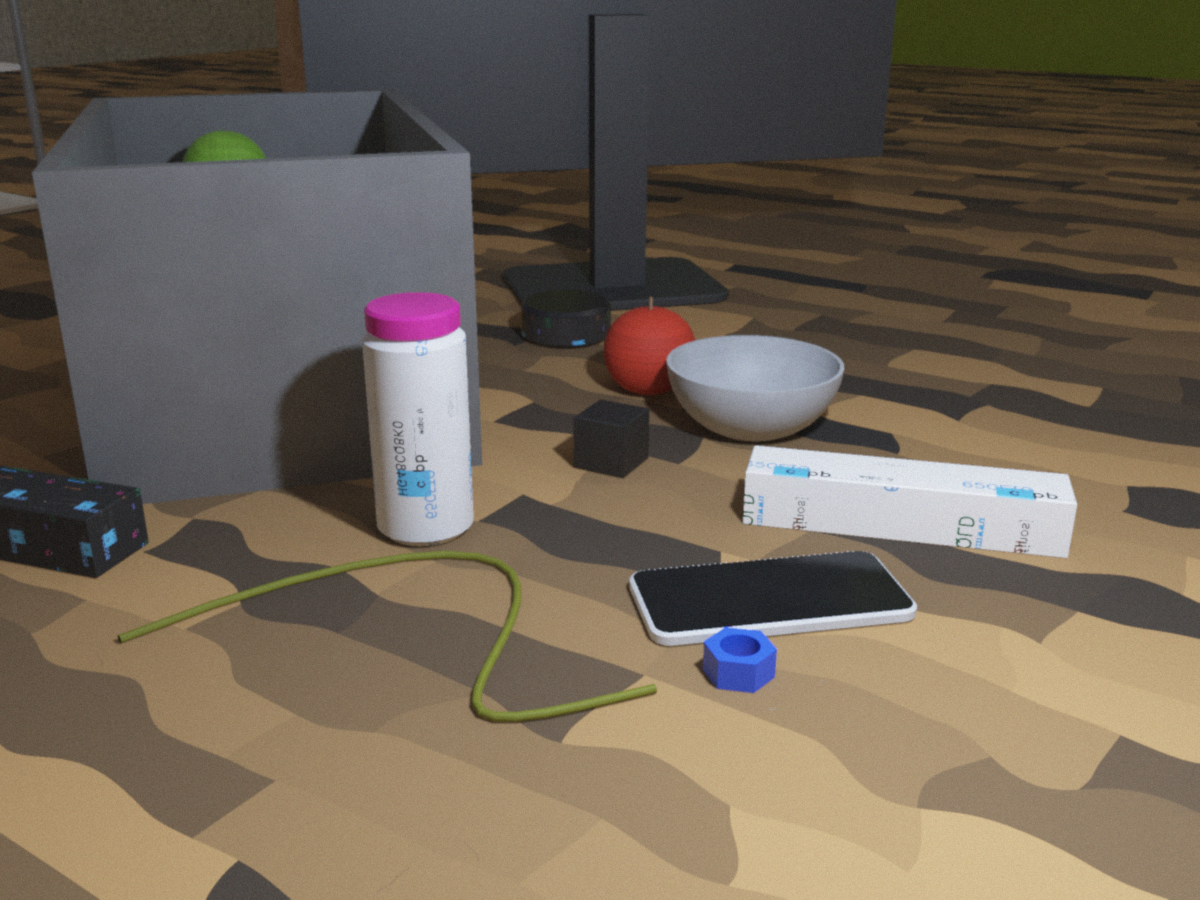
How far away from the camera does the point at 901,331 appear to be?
1.146m

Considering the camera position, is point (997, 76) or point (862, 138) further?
point (997, 76)

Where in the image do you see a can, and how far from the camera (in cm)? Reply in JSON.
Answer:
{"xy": [565, 319], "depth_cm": 108.0}

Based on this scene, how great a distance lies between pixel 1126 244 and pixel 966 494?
919 mm

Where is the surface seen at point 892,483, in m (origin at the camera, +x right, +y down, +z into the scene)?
(0.181, 0.021, 0.733)

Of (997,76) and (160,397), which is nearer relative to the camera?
(160,397)

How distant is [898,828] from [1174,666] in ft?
0.691

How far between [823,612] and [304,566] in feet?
1.006

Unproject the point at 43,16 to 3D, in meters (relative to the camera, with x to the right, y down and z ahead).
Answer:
(-1.662, -1.295, 3.545)

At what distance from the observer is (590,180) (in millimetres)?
1225

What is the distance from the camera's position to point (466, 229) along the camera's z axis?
78.3cm

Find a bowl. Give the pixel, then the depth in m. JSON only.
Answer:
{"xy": [754, 373], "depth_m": 0.959}

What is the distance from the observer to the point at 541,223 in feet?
5.208

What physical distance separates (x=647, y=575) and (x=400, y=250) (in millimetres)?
272

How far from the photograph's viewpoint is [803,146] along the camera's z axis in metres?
1.276

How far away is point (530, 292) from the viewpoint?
4.054 ft

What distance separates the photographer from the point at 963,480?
73.7cm

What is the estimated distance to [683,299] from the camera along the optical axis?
1.222m

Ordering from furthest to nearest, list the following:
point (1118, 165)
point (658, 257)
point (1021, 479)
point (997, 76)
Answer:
point (997, 76) → point (1118, 165) → point (658, 257) → point (1021, 479)
